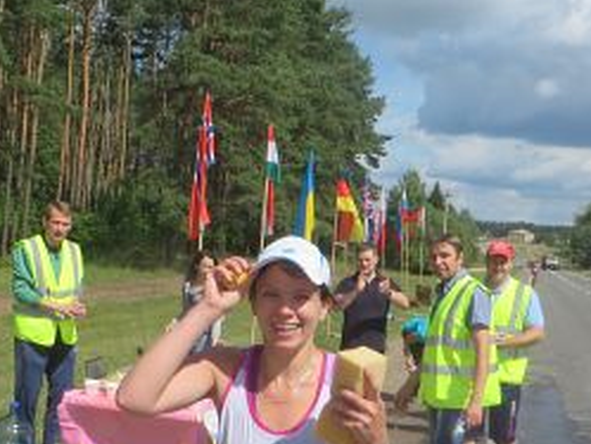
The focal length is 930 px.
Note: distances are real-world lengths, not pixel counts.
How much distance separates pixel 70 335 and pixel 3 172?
32008 millimetres

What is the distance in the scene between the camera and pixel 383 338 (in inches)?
382

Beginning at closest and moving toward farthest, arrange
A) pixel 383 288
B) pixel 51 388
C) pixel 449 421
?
pixel 449 421 < pixel 51 388 < pixel 383 288

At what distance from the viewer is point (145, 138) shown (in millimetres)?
37971

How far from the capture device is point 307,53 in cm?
5127

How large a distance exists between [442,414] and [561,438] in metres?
5.31

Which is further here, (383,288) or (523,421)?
(523,421)

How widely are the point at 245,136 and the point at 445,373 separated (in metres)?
32.4

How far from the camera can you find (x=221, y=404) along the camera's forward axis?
103 inches

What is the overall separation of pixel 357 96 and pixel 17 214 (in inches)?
1163

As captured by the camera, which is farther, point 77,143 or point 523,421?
point 77,143

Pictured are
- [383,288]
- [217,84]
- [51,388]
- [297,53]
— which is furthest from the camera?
[297,53]

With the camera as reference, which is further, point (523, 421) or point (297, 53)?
point (297, 53)

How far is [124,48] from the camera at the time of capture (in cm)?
4785

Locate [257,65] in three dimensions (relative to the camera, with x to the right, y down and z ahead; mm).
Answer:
(-1543, -6112, 37595)

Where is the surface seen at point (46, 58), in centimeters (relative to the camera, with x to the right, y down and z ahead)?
(-1035, -673, 3892)

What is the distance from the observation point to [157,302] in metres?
24.7

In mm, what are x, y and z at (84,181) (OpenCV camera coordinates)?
(-10557, -1974, 46342)

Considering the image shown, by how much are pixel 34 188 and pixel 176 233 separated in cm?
774

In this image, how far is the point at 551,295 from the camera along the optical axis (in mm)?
48964

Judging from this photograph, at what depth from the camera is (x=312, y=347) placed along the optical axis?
8.77 feet

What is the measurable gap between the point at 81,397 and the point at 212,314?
11.9 ft

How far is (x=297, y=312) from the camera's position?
2.52 m
